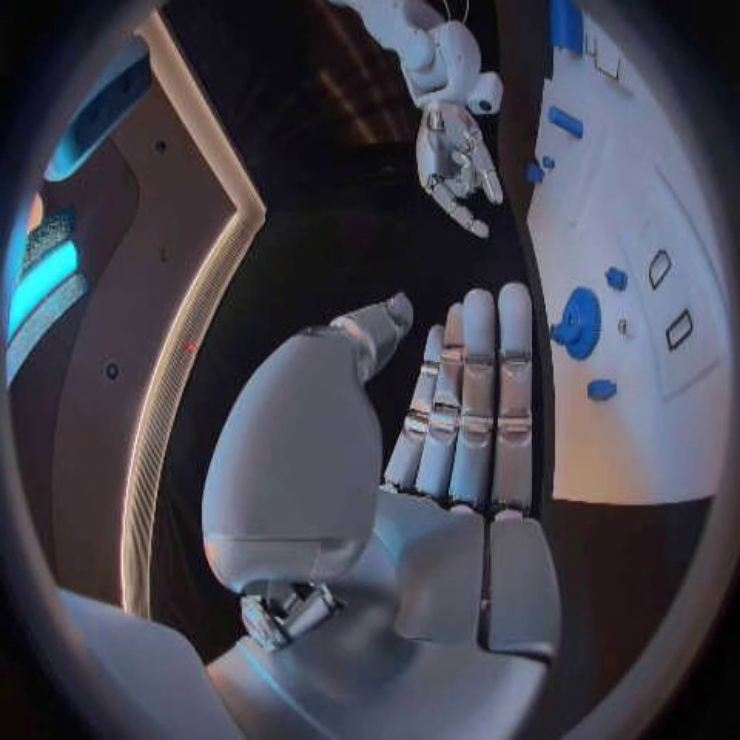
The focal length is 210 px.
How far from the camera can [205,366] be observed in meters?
0.947
